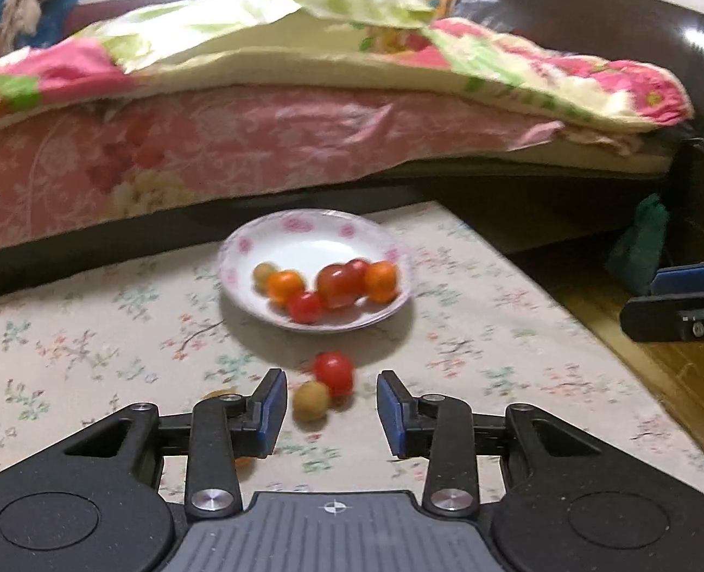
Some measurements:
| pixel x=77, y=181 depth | 303 mm |
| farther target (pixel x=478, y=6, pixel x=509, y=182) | Pixel x=478, y=6 |
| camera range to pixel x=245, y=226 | 381 mm |
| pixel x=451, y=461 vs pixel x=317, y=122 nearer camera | Pixel x=451, y=461 |
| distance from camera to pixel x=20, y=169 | 271 mm |
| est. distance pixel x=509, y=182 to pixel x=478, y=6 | 1710 mm |
